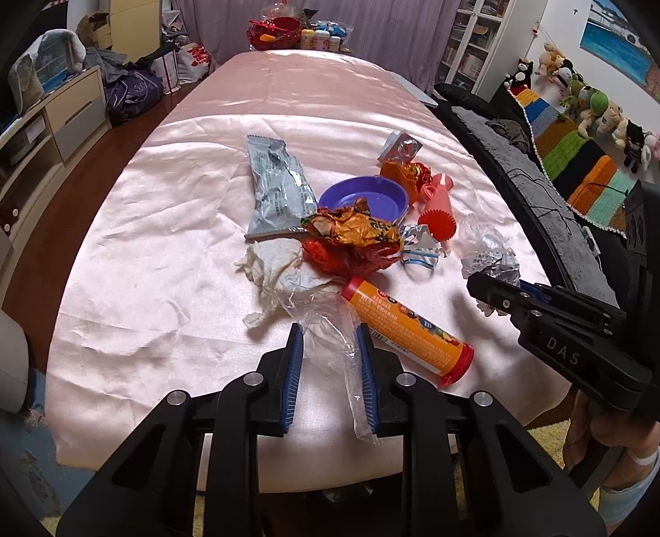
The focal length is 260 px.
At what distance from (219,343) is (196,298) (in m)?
0.04

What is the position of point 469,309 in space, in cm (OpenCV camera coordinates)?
(12.1, 3.6, 19.7)

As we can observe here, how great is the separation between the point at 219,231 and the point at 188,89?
2005mm

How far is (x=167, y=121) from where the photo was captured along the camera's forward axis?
0.968ft

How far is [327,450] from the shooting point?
12.4 cm

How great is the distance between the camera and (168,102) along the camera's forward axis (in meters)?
1.21

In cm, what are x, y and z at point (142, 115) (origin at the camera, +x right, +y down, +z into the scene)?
(-119.9, -97.1, 108.4)

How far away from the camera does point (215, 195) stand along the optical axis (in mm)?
220

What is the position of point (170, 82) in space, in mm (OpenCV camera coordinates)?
(-1200, -1390, 1260)

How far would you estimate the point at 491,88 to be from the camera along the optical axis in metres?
1.27

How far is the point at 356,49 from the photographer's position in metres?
1.59

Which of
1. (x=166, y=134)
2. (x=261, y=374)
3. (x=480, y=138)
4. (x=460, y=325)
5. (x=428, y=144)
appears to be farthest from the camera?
(x=480, y=138)

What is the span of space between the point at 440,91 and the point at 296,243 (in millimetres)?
1827

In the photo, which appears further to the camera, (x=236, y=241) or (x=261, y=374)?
(x=236, y=241)

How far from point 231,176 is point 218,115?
0.17 m

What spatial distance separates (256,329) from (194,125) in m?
0.31

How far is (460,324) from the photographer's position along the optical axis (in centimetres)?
18.8

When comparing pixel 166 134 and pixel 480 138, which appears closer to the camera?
pixel 166 134

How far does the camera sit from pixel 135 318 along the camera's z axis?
144 mm

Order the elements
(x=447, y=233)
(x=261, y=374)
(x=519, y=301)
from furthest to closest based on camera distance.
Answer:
(x=447, y=233) → (x=519, y=301) → (x=261, y=374)

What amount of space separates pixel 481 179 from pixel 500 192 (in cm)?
78.8

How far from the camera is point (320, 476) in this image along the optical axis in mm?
118

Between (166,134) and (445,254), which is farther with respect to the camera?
(166,134)
